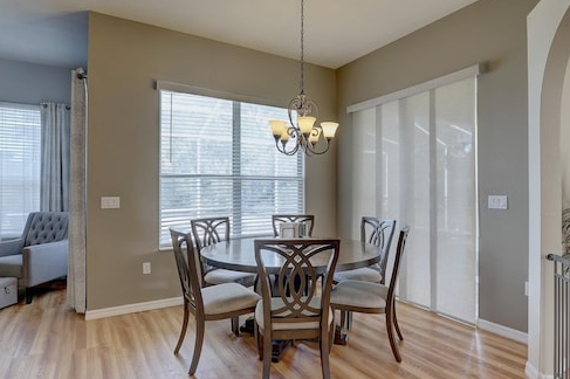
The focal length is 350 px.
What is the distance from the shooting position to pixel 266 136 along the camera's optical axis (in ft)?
14.7

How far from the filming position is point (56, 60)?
4745 mm

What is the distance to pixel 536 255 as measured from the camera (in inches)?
84.9

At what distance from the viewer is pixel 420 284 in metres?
3.63

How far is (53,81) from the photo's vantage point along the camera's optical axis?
4955 millimetres

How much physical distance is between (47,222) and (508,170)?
511cm

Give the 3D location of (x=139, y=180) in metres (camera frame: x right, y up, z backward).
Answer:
(-1.49, 0.09, -3.71)

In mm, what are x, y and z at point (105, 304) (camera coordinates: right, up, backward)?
(-1731, -1119, -3523)

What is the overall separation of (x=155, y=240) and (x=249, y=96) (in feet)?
6.49

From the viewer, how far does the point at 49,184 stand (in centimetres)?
483

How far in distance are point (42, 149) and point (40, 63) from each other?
3.77 ft

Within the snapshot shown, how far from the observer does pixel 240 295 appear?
8.09 feet

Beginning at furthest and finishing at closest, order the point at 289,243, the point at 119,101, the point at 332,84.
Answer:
the point at 332,84
the point at 119,101
the point at 289,243

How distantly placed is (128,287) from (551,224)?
3.66 m

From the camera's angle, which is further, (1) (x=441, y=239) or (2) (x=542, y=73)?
(1) (x=441, y=239)

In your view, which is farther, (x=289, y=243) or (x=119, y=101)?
(x=119, y=101)

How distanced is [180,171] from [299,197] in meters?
1.59

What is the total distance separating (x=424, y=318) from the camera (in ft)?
10.8

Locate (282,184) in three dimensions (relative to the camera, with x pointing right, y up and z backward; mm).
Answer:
(-20, 71, -4624)

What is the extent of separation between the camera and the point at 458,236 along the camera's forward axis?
10.7ft

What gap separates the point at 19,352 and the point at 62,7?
3.00 metres

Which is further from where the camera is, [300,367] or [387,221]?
[387,221]

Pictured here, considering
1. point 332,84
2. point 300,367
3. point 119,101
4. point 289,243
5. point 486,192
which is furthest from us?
point 332,84
